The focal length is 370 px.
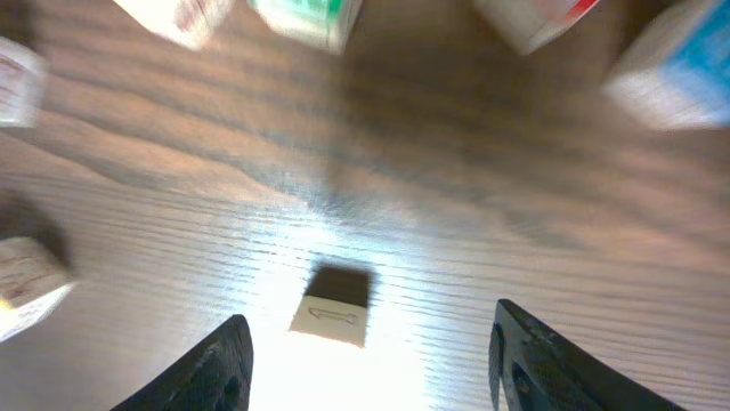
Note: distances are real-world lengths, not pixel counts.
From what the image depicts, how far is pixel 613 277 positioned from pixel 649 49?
0.086 m

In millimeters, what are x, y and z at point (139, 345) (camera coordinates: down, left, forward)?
(65, 101, 168)

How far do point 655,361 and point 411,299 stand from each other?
0.350 feet

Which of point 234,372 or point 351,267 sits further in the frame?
point 351,267

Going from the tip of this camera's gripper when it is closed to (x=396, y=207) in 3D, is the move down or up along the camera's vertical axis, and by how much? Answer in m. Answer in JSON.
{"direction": "up", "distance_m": 0.034}

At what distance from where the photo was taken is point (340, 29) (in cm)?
12.4

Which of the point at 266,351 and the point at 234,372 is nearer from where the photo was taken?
the point at 234,372

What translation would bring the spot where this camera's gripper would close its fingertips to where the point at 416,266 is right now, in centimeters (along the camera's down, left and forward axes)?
(-0.9, -2.3, 5.9)

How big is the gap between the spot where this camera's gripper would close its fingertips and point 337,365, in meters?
0.079

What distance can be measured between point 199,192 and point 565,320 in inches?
6.37

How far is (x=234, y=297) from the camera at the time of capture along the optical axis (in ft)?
0.528

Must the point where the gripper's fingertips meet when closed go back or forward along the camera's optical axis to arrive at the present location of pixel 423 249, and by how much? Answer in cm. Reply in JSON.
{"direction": "forward", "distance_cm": 5.7}

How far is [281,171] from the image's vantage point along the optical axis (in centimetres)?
14.9

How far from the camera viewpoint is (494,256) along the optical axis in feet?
0.495

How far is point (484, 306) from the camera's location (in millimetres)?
155

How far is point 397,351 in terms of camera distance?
6.34 inches

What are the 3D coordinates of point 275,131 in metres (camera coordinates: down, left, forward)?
(-0.029, 0.034, 0.147)

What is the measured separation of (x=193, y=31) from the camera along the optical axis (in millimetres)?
135

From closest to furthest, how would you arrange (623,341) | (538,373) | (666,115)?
(538,373) < (666,115) < (623,341)

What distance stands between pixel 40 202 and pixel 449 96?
0.177m

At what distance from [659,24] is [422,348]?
0.150m

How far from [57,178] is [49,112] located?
1.07 inches

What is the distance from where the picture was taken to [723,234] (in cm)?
14.4

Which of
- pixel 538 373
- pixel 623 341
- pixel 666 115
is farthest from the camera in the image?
pixel 623 341

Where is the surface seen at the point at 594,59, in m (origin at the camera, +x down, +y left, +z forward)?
(-0.053, -0.086, 0.135)

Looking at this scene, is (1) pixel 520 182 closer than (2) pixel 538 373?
No

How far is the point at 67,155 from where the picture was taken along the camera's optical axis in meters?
0.153
